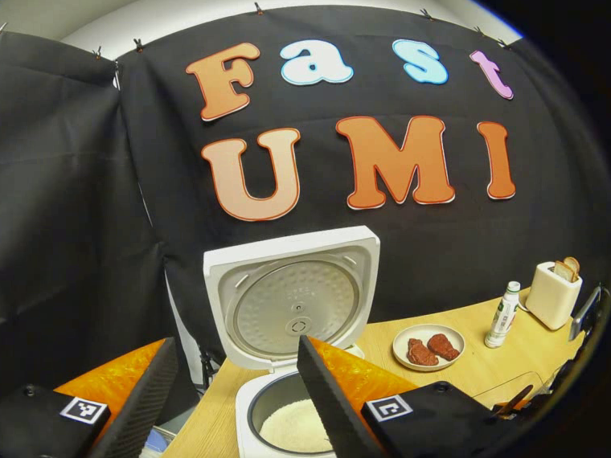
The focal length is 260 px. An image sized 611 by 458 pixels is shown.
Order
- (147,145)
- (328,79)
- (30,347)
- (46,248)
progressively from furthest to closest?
1. (147,145)
2. (328,79)
3. (46,248)
4. (30,347)

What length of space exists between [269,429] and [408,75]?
1064mm

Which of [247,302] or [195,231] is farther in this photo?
[195,231]

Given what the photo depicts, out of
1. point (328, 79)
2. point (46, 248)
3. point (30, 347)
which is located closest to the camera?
point (30, 347)

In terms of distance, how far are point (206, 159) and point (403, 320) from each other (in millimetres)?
910

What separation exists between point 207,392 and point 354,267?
49.0 centimetres

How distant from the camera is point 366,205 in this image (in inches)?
30.00

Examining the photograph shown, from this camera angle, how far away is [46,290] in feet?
1.165

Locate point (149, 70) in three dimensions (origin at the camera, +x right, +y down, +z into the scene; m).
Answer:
(-0.595, -0.803, 0.755)

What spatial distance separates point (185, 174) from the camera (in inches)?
33.98

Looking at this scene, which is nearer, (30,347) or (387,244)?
(30,347)

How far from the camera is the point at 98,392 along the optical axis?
0.179 ft

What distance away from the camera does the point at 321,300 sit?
1.174 ft

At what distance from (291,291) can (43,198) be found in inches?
25.49

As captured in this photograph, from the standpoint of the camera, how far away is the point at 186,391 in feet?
3.172

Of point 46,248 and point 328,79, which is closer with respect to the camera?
point 46,248

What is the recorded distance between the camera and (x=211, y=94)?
2.496ft

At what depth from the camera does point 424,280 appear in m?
0.784

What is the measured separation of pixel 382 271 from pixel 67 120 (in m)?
1.150

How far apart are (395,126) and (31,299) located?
1.106 meters

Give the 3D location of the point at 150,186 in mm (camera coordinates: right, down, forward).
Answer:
(-587, -199, 850)

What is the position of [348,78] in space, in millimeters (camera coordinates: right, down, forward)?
(176, -536, 688)

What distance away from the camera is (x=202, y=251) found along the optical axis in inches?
36.72
